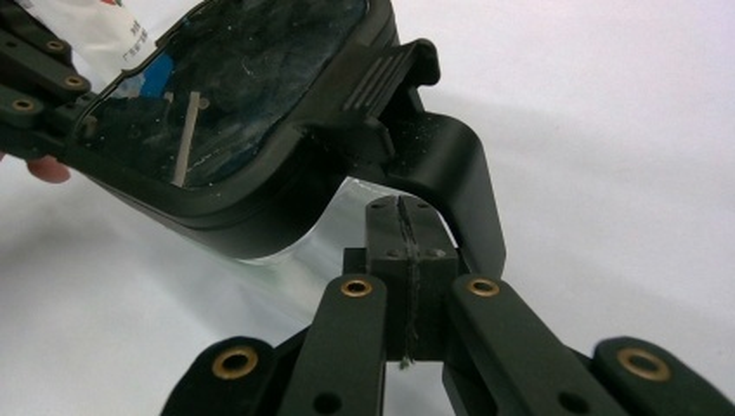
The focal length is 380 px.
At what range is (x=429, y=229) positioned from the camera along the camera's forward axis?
0.086 m

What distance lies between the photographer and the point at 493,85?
186 millimetres

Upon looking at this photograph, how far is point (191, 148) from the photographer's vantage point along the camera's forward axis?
8.2cm

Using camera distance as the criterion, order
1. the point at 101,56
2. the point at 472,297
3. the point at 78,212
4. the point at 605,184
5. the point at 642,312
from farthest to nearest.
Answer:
the point at 101,56
the point at 78,212
the point at 605,184
the point at 642,312
the point at 472,297

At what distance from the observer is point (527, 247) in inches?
5.40

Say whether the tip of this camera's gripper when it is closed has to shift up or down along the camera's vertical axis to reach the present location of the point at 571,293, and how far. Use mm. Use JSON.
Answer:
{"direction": "down", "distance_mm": 22}

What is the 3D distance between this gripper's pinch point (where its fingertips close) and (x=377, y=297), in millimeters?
46

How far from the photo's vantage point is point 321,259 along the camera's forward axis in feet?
0.518

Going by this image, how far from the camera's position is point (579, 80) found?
0.569ft

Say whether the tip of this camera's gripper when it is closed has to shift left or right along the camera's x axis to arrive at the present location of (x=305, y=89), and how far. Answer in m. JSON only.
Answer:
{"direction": "left", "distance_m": 0.021}

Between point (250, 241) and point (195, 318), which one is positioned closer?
point (250, 241)

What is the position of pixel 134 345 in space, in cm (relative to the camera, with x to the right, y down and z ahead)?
(-9.9, 5.9, 16.0)

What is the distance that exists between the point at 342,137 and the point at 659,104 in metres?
0.154

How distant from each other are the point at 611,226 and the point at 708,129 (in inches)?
2.28

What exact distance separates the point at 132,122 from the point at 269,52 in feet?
0.130

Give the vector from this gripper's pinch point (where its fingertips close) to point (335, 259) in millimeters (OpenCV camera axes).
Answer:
(-22, 15, 44)

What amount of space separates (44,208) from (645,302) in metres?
0.312

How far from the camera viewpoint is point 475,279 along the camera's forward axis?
73mm

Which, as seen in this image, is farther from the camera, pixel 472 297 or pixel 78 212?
pixel 78 212

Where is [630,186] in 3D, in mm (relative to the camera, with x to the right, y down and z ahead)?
(98, -8, 139)

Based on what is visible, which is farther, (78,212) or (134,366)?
(78,212)

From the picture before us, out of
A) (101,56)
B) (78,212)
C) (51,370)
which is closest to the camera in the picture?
(51,370)

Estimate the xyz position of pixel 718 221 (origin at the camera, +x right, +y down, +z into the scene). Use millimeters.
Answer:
(117, 4, 124)

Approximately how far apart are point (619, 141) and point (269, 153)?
0.472 ft

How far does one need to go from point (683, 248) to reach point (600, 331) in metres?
0.041

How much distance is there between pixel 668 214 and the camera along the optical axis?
0.130 m

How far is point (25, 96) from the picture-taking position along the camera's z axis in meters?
0.121
